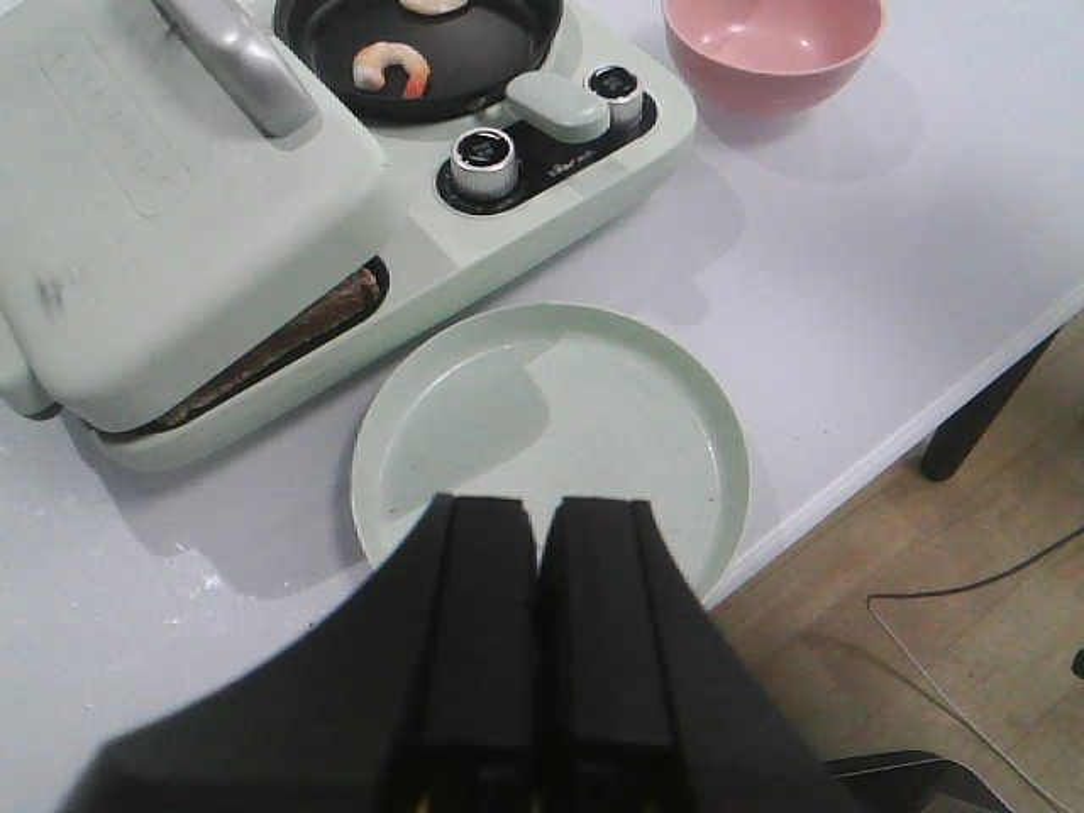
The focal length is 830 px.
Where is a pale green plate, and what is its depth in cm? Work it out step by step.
Position in the image: (536, 405)
Edge pixels: (363, 423), (747, 463)
Apparent size = sqrt((747 - 363)^2 + (463 - 423)^2) = 386 px
True size: about 18.2 cm
Depth = focal length * true size / apparent size = 830 * 18.2 / 386 = 39.1 cm
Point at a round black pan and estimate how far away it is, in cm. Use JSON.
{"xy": [480, 46], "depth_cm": 49.0}
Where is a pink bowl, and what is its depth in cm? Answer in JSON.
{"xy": [825, 38], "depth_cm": 54.1}
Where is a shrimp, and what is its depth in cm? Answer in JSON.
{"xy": [370, 60], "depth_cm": 47.5}
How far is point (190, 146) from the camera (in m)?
0.35
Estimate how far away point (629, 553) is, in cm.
10.0
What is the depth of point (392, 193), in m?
0.34
